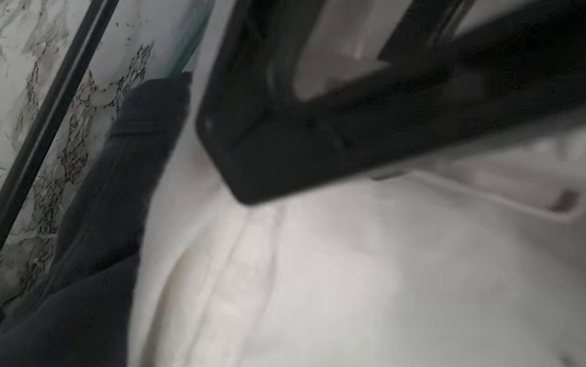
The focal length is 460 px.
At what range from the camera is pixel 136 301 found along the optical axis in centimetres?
7.6

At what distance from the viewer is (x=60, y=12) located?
13.51 inches

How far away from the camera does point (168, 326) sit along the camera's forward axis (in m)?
0.074

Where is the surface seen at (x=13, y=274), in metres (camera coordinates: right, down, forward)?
(-0.202, 0.064, 0.298)

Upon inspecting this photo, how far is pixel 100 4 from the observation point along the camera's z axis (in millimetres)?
327

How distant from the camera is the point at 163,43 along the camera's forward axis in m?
0.335

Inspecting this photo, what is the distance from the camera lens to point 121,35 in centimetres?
33.6

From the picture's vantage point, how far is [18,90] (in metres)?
0.329

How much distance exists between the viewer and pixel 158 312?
7.5 cm

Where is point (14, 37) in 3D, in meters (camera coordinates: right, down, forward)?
(-0.238, -0.118, 0.340)

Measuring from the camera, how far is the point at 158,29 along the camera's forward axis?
0.337 metres

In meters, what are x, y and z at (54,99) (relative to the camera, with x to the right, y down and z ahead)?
(-0.182, -0.060, 0.314)
